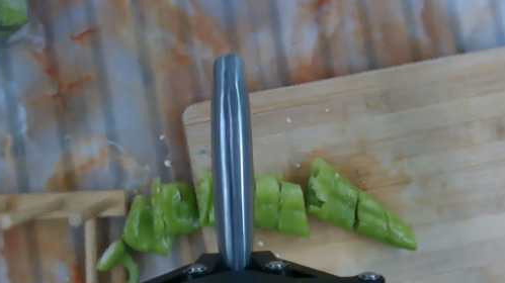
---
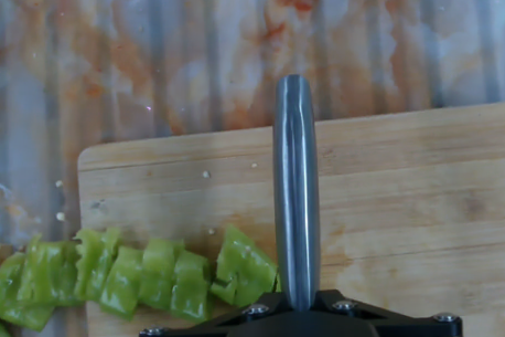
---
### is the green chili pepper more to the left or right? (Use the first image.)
left

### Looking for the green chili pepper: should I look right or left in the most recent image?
left

